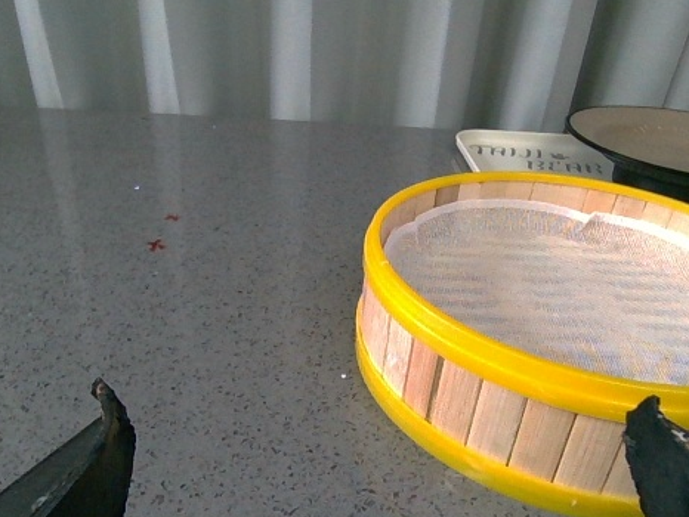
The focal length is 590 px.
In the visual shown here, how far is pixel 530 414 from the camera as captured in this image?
0.709 ft

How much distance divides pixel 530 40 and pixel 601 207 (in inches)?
14.57

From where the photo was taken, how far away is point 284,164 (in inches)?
23.26

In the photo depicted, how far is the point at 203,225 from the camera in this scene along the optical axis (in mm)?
451

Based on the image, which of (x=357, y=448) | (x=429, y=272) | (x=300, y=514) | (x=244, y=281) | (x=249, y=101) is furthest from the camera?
(x=249, y=101)

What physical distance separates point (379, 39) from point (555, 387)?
57.3 centimetres

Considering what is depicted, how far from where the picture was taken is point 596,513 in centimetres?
22.4

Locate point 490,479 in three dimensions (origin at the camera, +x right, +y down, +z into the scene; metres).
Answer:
(0.059, 0.090, 0.236)

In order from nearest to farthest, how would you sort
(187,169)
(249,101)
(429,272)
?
(429,272) → (187,169) → (249,101)

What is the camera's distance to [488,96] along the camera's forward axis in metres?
0.734

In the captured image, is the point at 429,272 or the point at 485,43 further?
the point at 485,43

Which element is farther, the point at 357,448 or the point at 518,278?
the point at 518,278

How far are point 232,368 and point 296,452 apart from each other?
66mm

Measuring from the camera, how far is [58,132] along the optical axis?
657 mm

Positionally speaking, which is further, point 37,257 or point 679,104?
point 679,104

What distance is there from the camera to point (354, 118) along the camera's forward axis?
0.740 meters

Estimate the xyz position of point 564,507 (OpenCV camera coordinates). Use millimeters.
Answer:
(86, 97, 226)

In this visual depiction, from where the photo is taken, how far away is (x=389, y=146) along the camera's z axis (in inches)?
26.25

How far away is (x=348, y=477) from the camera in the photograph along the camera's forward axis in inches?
9.42

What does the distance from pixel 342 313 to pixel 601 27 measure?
53.4cm

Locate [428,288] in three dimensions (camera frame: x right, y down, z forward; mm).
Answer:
(45, 17, 322)

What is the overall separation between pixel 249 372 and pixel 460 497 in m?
0.120

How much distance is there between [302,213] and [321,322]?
16.0cm
